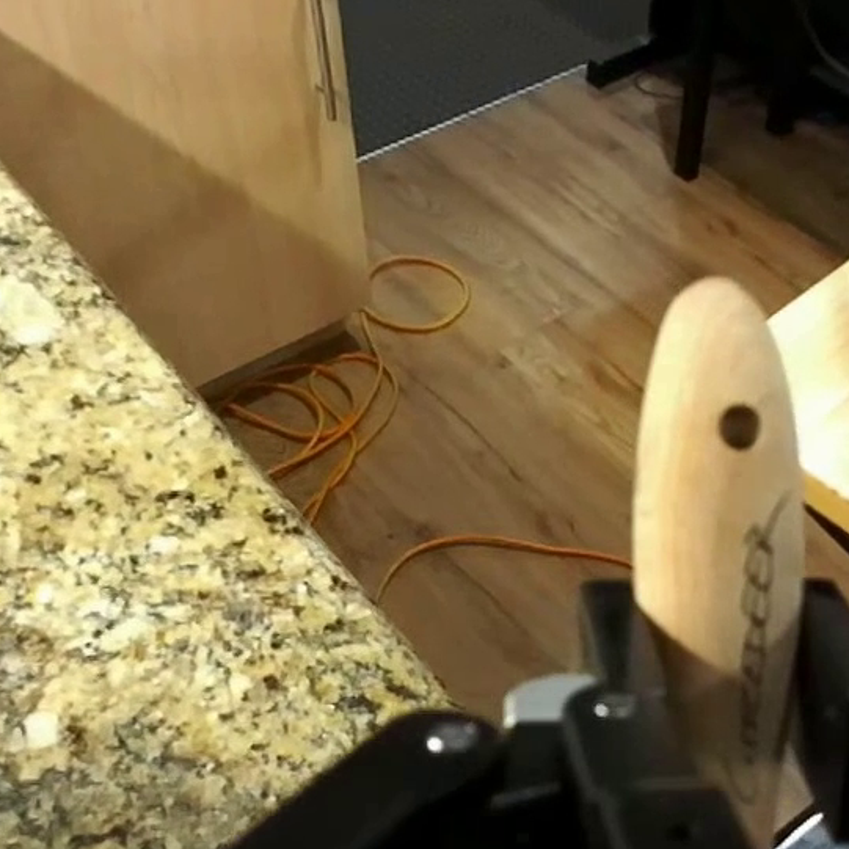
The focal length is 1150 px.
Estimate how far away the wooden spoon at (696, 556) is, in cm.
15.2
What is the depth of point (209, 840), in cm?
40.5
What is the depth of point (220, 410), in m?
1.72
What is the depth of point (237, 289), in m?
1.57
